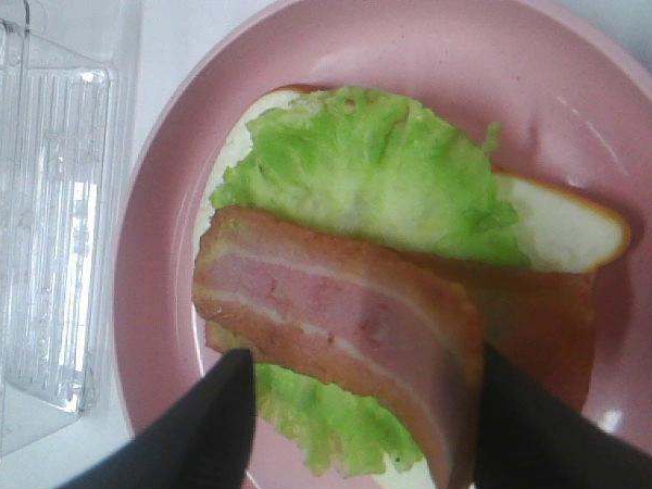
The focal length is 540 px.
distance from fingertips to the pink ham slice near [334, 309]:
4 centimetres
